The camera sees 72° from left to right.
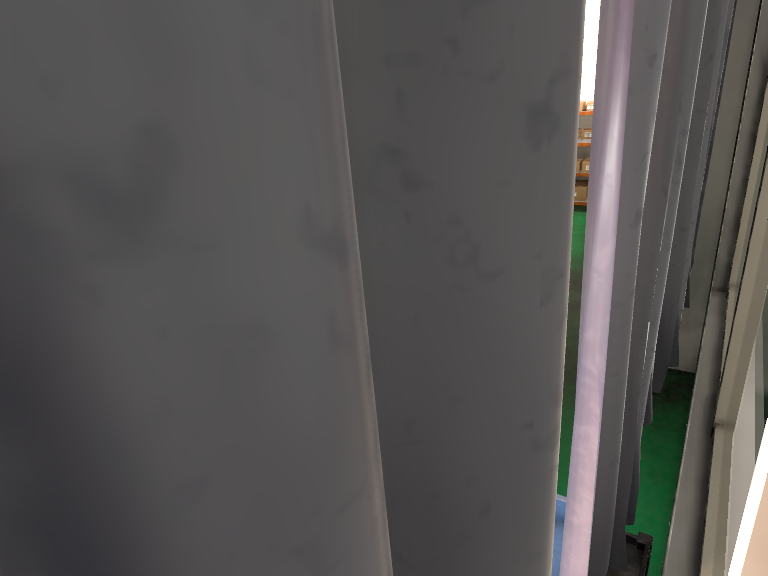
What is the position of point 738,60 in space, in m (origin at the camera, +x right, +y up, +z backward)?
(1.973, 1.266, -2.954)

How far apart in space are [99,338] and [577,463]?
0.831 metres

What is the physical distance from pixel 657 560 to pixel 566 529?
2.029 meters

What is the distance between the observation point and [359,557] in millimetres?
225

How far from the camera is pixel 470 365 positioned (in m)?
0.351

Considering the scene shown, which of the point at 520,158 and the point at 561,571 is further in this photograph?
the point at 561,571

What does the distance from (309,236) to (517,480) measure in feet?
1.010

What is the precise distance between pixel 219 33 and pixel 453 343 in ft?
0.819

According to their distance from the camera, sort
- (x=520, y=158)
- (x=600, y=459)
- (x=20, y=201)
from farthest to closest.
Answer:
(x=600, y=459), (x=520, y=158), (x=20, y=201)

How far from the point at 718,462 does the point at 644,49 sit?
1.242 meters

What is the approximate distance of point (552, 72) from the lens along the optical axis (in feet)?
0.932

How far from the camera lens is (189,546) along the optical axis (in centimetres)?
17.2

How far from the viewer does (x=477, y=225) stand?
31.3 cm

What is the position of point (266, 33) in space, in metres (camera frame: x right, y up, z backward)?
(-0.031, 0.066, -0.138)

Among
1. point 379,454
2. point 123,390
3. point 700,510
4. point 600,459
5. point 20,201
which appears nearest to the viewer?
point 20,201

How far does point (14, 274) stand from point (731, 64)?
372.0 cm

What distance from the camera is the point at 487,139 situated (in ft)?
0.964

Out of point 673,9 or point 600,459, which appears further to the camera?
point 600,459

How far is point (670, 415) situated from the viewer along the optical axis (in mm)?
3380

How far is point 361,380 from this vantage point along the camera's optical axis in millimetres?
205

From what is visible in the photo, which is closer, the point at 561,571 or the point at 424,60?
the point at 424,60

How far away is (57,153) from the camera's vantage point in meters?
0.123

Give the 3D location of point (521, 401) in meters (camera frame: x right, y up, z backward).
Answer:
(0.095, -0.079, -0.368)
